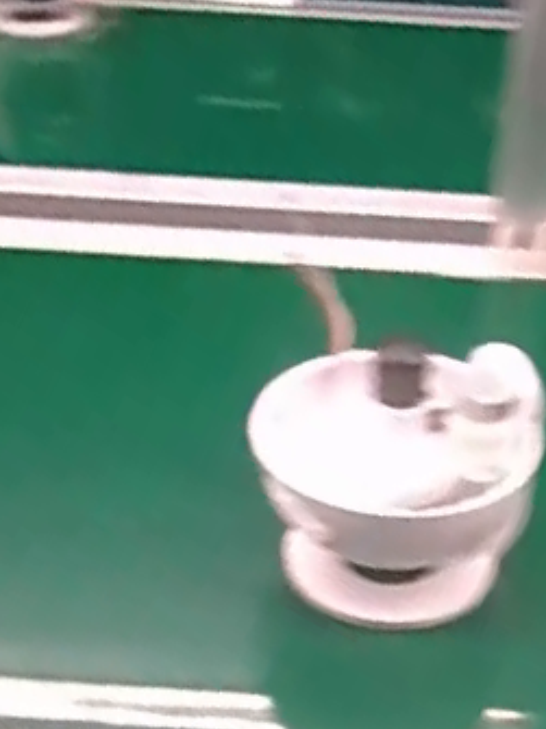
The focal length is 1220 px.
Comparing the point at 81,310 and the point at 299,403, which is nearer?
the point at 299,403

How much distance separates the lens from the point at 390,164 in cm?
141.0

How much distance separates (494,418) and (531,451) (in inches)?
0.99

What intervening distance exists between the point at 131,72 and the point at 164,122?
0.066 meters

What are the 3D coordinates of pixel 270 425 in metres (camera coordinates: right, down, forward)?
(-0.001, 0.026, 0.522)

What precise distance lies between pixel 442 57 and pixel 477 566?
91.7cm

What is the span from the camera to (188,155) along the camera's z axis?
55.09 inches

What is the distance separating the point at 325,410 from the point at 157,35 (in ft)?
2.811

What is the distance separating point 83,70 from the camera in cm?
130.1

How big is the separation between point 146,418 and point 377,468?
2.579 feet

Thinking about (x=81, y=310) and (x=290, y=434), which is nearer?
(x=290, y=434)

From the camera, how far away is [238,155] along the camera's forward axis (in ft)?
4.617

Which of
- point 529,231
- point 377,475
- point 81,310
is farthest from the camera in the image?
point 81,310

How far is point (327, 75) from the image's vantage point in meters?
1.364

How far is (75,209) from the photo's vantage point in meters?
0.973

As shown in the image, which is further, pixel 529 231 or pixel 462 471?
pixel 529 231

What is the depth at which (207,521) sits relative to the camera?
51.40 inches

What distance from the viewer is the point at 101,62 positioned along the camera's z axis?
130.9cm

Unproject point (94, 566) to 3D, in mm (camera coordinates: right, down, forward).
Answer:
(-190, 216, 1309)

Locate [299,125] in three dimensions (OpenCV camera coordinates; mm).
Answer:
(31, -262, 1395)

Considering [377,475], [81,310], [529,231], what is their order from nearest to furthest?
[377,475] < [529,231] < [81,310]

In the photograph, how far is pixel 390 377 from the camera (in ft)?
1.658

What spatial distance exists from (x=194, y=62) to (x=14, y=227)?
17.47 inches
